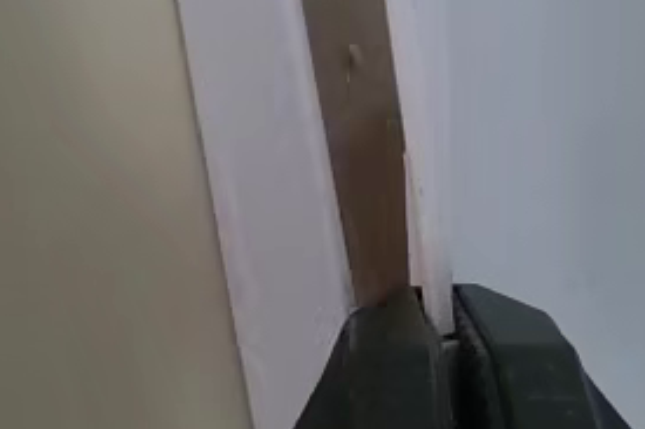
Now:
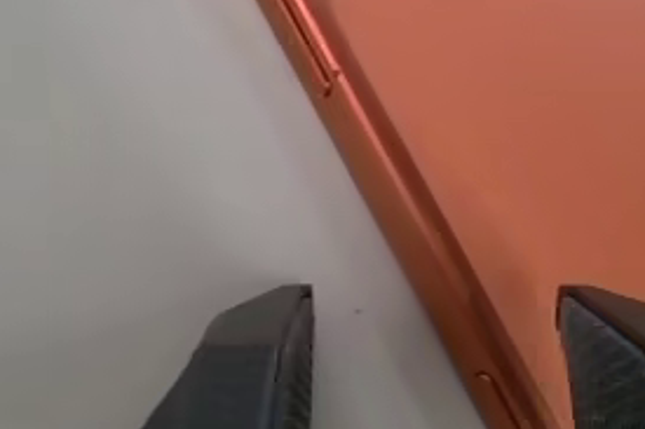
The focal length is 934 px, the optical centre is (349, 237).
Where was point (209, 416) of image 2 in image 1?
on the gripper
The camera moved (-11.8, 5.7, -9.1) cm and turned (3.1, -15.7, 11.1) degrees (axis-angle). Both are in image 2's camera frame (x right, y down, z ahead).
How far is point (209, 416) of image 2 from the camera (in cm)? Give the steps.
In image 1: it moves with the camera, so can't triangulate
Depth ≈ 7.0 cm
